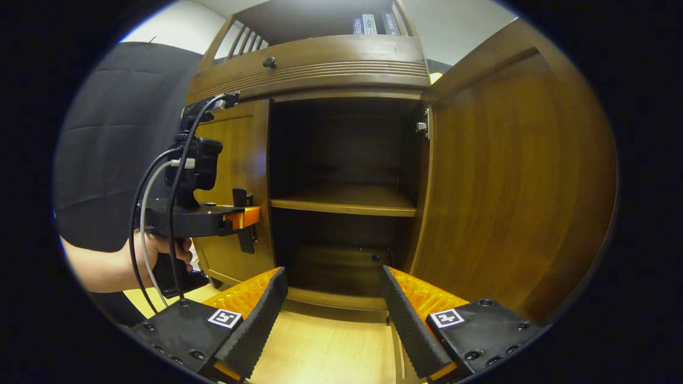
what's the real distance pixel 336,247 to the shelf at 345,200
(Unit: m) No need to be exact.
Around 0.42 m.
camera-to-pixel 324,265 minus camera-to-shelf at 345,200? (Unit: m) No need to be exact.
0.22 m farther.
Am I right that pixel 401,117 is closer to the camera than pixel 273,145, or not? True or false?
false
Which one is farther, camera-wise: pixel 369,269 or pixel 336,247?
Pixel 336,247 is more distant.
